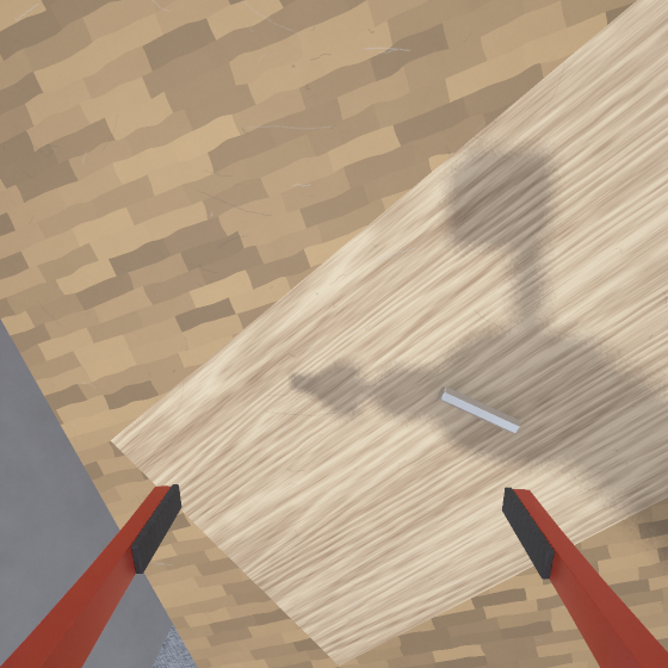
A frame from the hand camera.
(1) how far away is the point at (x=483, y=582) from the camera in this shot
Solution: 10.4 inches
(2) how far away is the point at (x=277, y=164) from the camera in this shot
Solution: 8.0 inches
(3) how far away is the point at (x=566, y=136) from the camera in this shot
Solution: 7.4 inches
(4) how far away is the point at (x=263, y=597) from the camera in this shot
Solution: 11.2 inches
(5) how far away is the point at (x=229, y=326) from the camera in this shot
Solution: 9.0 inches
